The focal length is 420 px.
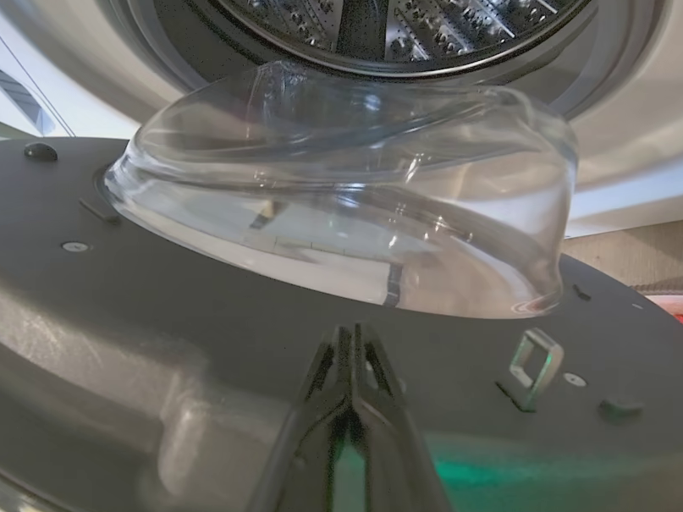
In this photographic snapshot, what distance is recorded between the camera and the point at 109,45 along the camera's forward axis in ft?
0.81

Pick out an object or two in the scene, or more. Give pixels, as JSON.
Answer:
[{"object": "clear glass dome", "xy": [349, 184]}]

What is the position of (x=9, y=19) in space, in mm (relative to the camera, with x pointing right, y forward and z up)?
(-183, 226, 130)

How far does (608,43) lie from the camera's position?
0.888 ft

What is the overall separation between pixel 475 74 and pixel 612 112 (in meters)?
0.13

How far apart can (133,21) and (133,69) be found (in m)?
0.05

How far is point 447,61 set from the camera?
1.386 feet

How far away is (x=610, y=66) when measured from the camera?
0.29 meters

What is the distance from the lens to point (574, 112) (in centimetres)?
34.6

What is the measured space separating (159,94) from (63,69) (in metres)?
0.06

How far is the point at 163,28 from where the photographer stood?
0.25 metres

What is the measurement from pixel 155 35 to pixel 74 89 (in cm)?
8.9

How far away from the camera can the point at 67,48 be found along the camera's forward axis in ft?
0.82

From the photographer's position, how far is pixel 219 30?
1.061ft

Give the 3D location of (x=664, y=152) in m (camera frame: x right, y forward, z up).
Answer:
(0.298, 0.374, 0.095)
